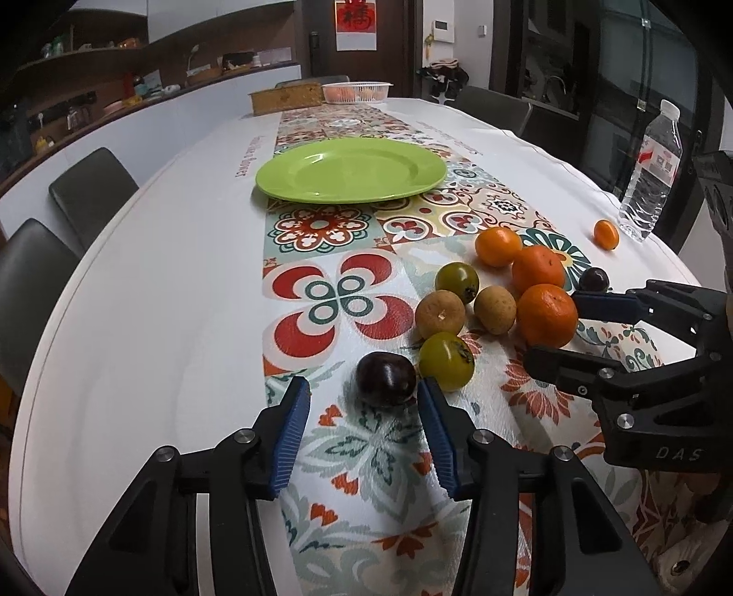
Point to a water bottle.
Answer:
[651,174]

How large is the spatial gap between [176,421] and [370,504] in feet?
0.357

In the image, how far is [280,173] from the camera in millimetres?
291

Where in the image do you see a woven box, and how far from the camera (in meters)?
[287, 97], 0.752 meters

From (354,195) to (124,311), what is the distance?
22.5cm

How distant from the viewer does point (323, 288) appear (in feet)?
0.598

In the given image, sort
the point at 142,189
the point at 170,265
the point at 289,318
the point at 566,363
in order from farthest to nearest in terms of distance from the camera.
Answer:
the point at 142,189 > the point at 170,265 > the point at 289,318 > the point at 566,363

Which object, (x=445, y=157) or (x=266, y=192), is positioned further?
(x=445, y=157)

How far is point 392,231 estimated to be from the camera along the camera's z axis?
22.3cm

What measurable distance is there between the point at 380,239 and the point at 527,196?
0.713ft

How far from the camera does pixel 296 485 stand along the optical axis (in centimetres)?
10.4

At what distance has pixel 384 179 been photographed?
0.286 m

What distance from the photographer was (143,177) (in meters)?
0.925

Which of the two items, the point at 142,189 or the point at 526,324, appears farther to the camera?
the point at 142,189

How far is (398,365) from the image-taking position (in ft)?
0.400

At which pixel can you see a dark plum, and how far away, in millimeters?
[386,379], 117 millimeters

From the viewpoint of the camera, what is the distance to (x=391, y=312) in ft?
0.550

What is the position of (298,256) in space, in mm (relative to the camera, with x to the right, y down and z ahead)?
(-48, -41, 206)

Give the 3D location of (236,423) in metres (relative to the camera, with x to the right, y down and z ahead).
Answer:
(-0.063, 0.056, 0.123)

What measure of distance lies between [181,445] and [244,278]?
0.405 feet
